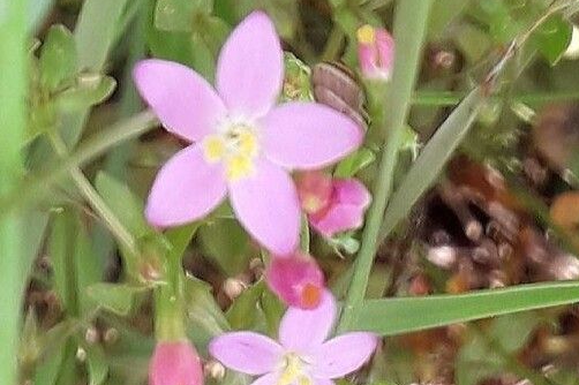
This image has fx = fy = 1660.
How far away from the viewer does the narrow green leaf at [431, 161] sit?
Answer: Its depth is about 10.1cm.
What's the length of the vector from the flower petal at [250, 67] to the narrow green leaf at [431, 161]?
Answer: About 1.8cm apart.
